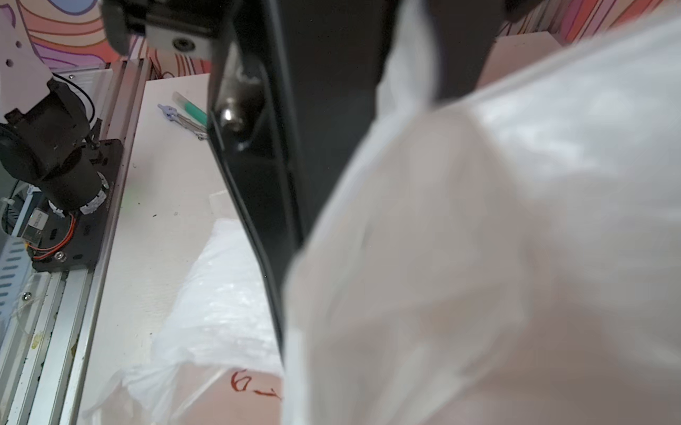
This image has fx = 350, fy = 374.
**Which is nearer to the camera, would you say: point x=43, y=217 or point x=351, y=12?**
point x=351, y=12

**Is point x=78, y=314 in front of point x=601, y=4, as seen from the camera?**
Yes

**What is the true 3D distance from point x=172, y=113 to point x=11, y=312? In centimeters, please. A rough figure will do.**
32

